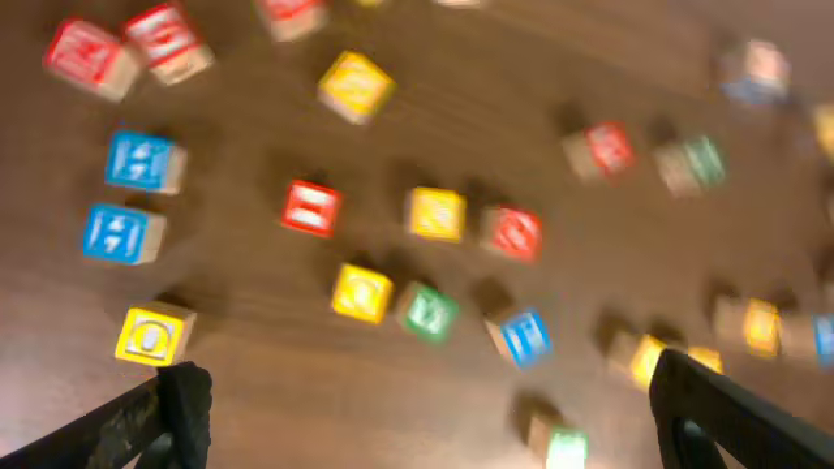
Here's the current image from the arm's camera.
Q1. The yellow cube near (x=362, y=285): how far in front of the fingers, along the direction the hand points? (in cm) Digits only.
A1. 16.4

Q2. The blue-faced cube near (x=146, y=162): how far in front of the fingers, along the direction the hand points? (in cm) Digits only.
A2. 17.1

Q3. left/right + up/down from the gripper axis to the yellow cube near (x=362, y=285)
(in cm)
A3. 3.6 to the left / 8.0 down

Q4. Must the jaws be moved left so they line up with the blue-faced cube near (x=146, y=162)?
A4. yes

